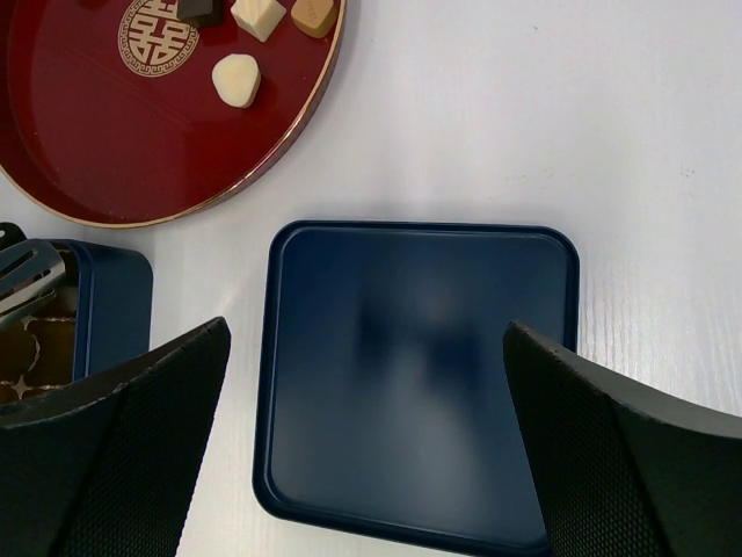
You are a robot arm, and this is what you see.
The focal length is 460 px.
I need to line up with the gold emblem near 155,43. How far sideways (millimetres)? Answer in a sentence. Lining my fingers up with the gold emblem near 155,43 takes a sideways move of 157 mm to the left.
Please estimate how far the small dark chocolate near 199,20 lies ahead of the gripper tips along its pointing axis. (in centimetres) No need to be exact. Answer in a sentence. Only counting the approach direction, the small dark chocolate near 199,20 is forward of the fingertip plane by 25 cm.
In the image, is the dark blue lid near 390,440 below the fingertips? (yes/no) Yes.
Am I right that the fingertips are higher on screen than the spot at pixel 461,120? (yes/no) No.
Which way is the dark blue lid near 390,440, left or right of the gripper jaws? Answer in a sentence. Horizontally, the dark blue lid near 390,440 is offset from the gripper to the right.
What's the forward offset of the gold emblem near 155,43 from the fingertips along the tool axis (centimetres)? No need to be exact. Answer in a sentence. The gripper's remaining advance to be level with the gold emblem near 155,43 is 26 cm.
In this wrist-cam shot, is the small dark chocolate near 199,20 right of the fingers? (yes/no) No
